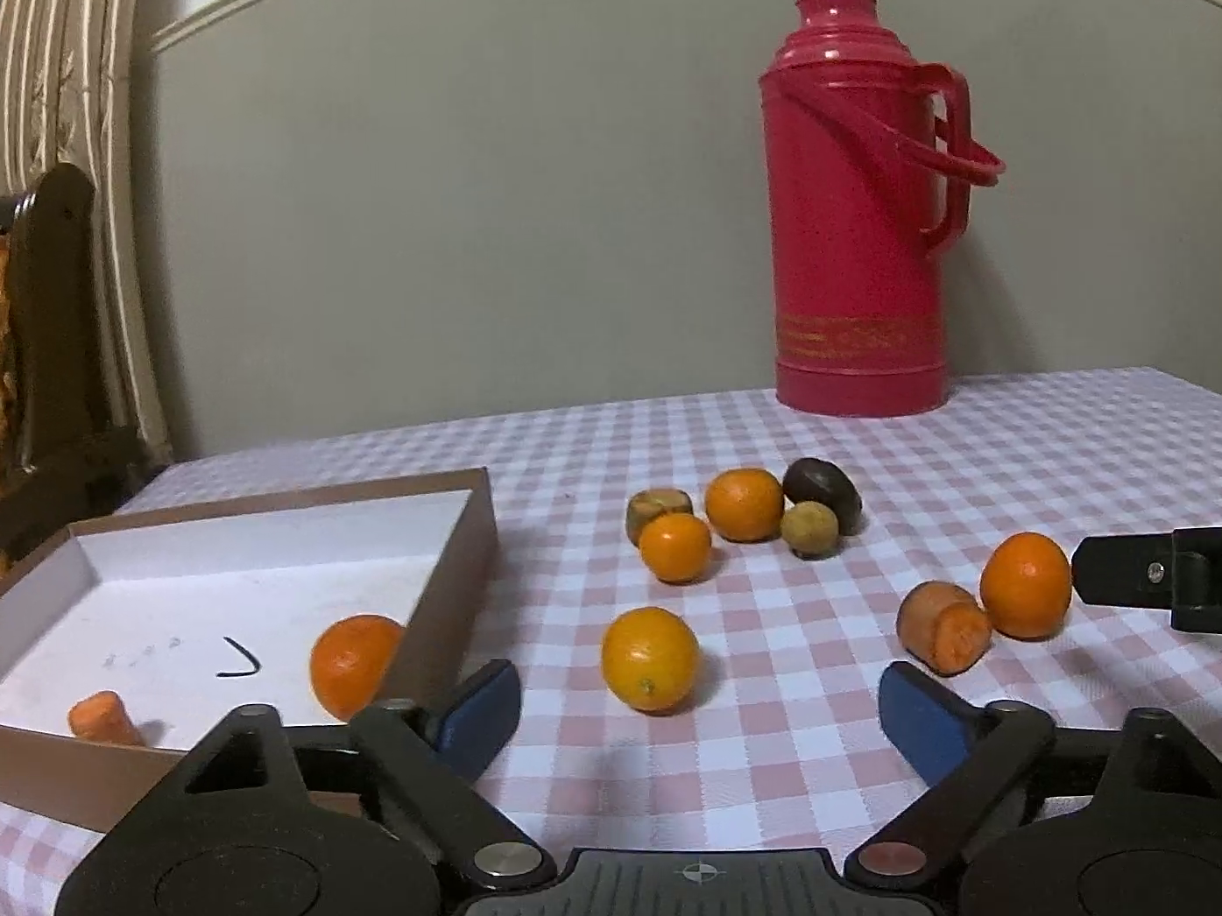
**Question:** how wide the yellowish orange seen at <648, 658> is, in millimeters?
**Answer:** 33 mm.

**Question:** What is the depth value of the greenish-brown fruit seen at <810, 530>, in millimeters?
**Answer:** 287 mm.

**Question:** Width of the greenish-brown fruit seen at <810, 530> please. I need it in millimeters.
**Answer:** 27 mm.

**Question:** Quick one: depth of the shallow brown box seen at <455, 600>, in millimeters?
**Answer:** 239 mm.

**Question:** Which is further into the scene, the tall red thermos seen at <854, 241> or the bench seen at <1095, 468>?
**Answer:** The tall red thermos.

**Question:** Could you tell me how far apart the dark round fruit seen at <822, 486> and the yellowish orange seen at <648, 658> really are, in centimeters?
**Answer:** 14.0 cm.

